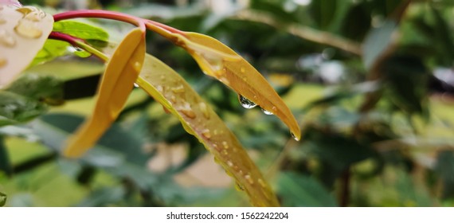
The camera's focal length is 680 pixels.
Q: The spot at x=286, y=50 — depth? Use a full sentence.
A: The spot at x=286, y=50 has a depth from the camera of 56.0 cm.
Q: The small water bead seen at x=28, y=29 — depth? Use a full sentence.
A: The small water bead seen at x=28, y=29 has a depth from the camera of 20.4 cm.
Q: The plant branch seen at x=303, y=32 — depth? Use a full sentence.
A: The plant branch seen at x=303, y=32 has a depth from the camera of 51.7 cm.
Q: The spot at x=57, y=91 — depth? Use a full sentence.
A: The spot at x=57, y=91 has a depth from the camera of 30.5 cm.
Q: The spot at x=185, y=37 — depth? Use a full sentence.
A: The spot at x=185, y=37 has a depth from the camera of 21.8 cm.
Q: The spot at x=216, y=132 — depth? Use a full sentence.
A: The spot at x=216, y=132 has a depth from the camera of 23.3 cm.
